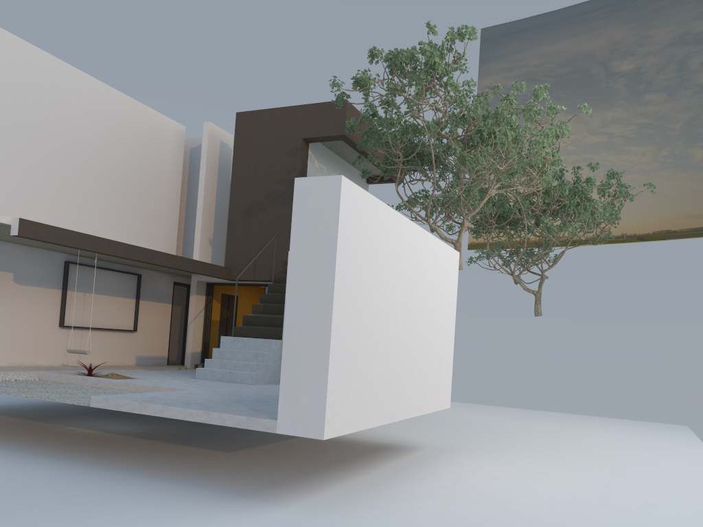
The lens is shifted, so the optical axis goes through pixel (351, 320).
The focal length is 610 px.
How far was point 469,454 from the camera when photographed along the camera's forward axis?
889 cm

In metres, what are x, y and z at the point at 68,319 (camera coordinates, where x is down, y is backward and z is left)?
(-0.03, -11.88, 5.54)

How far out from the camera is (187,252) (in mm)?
15305

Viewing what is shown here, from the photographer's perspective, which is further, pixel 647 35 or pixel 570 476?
pixel 647 35

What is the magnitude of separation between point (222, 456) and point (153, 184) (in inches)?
333

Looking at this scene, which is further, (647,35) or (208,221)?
(647,35)

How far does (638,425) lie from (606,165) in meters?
10.3

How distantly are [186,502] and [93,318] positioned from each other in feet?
26.9

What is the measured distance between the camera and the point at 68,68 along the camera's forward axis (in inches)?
458

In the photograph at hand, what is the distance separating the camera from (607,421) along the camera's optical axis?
15.1m

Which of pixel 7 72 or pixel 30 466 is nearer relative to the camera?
pixel 30 466

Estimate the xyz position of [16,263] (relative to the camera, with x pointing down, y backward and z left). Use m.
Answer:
(-1.02, -10.83, 5.99)

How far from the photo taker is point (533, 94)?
10171 millimetres

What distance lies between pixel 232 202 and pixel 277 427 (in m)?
8.91

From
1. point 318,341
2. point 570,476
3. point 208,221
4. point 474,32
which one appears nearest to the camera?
point 318,341

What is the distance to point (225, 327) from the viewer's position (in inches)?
599

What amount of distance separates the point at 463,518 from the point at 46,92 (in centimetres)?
1066

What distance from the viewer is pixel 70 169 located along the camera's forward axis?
11.8m

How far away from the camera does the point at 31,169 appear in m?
11.0

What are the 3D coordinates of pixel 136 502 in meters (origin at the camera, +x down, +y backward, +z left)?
(1.58, -5.26, 1.86)

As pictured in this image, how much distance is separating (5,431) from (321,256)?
5.59 m

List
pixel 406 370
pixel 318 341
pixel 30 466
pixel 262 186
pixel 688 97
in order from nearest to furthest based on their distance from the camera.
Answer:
pixel 318 341, pixel 30 466, pixel 406 370, pixel 262 186, pixel 688 97

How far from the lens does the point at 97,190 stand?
12.4 m
